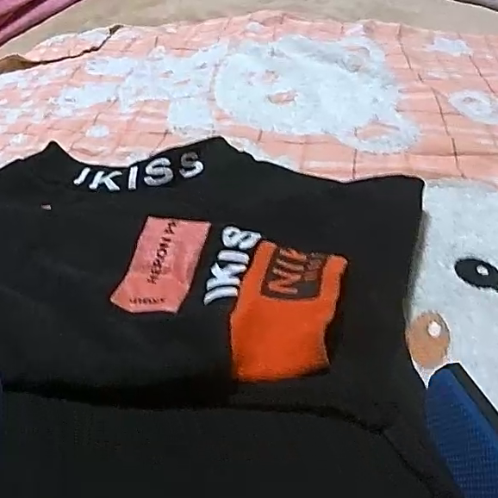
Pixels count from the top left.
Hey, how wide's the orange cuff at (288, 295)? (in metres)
To fit around the orange cuff at (288, 295), the fingers should spread 0.048 meters.

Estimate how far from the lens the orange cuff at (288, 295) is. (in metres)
From where the picture was taken, the orange cuff at (288, 295) is about 0.262 meters away.

